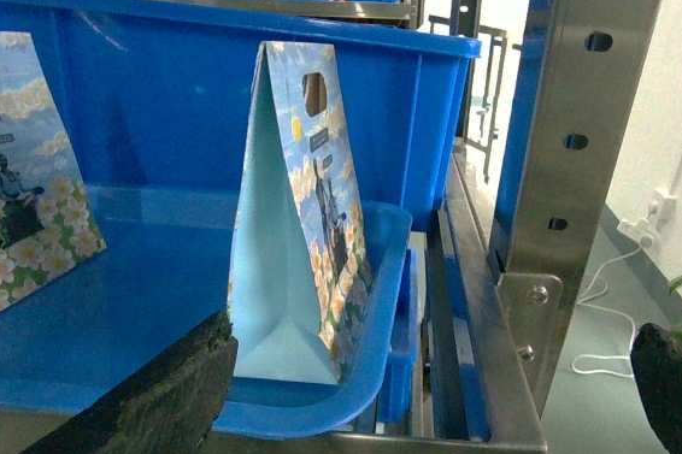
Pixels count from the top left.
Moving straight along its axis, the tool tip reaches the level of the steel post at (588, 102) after 0.163 m.
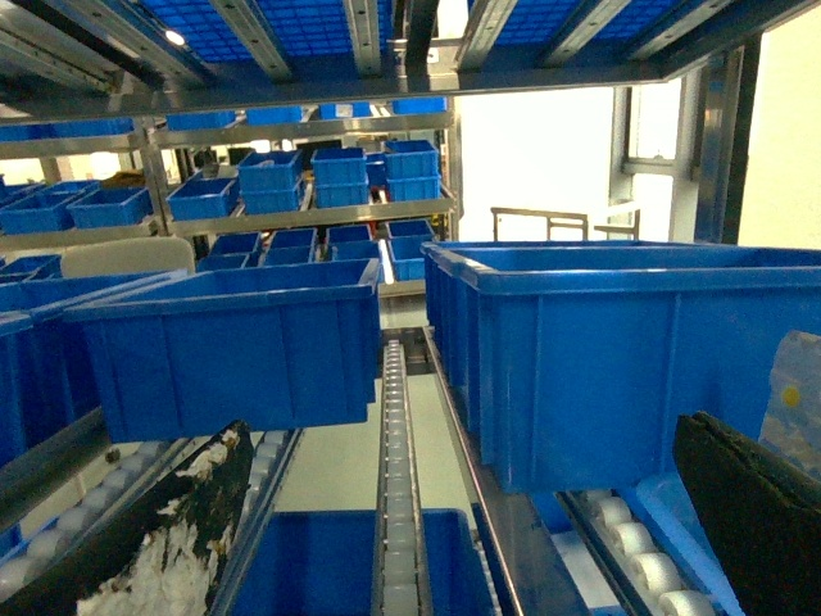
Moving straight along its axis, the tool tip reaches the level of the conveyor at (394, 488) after 0.263 m.
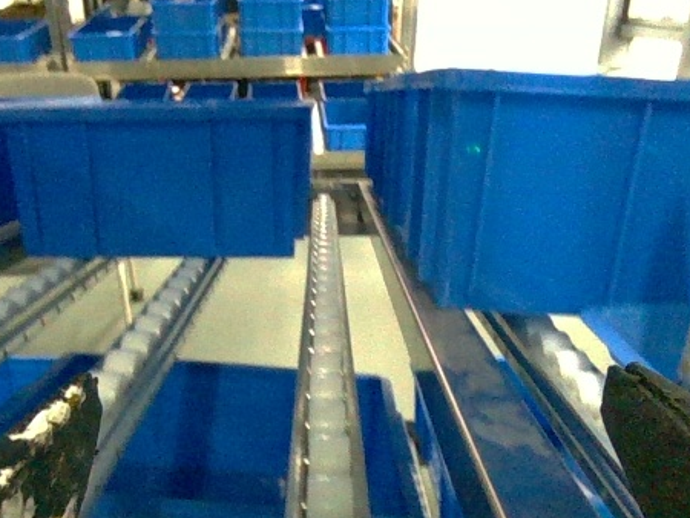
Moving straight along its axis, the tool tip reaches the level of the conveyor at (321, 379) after 0.237 m.
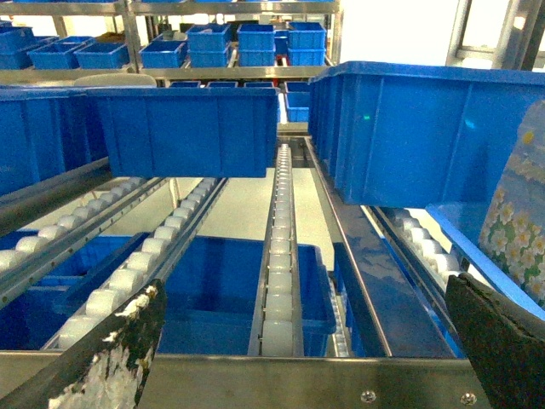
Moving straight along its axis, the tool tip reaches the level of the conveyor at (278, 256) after 0.222 m.
